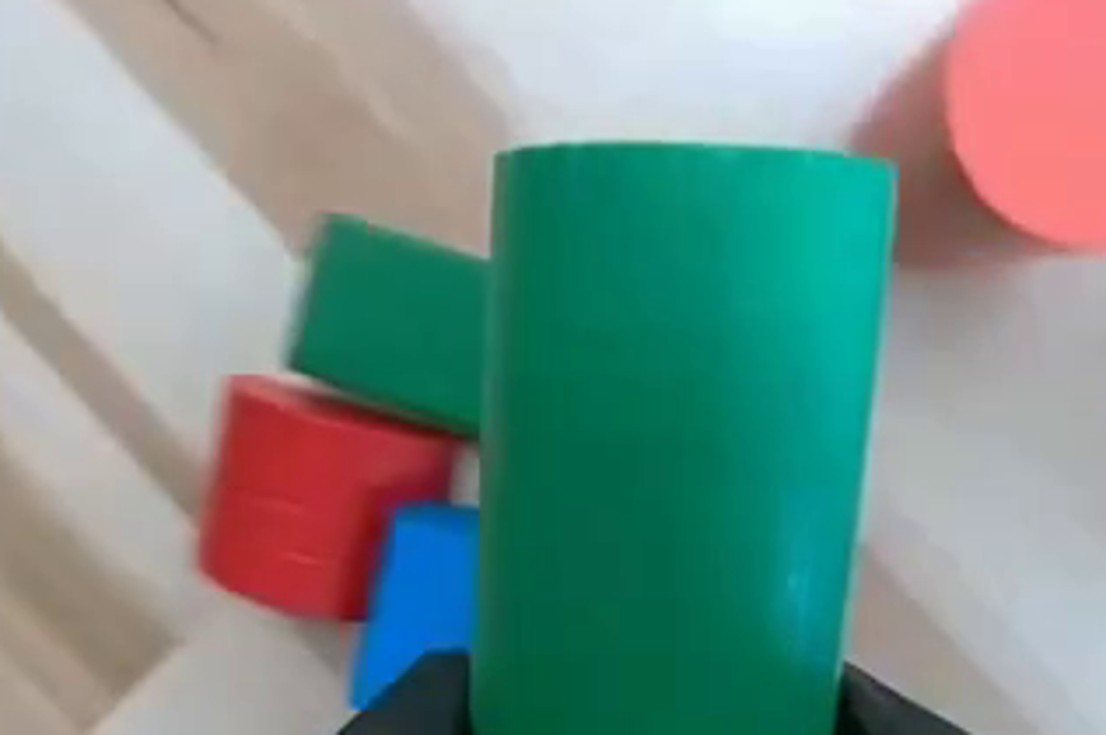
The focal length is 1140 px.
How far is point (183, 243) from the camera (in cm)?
18.3
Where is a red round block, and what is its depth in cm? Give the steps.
Pixel: (323, 463)
Opposite edges: (281, 610), (348, 407)
Size in pixels = sqrt((348 - 281)^2 + (610 - 407)^2) = 214 px
Actual size: about 3.2 cm
Depth = focal length * actual size / size in pixels = 1140 * 3.2 / 214 = 17.0 cm
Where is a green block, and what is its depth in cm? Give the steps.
Pixel: (386, 344)
Opposite edges: (373, 405), (427, 242)
Size in pixels = sqrt((427 - 373)^2 + (405 - 242)^2) = 172 px
Actual size: about 2.5 cm
Depth = focal length * actual size / size in pixels = 1140 * 2.5 / 172 = 16.6 cm
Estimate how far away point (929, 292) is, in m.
0.17
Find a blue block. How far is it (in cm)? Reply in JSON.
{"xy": [425, 582], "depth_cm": 16.3}
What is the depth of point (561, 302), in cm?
8.1
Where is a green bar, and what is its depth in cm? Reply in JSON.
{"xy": [691, 257], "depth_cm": 7.7}
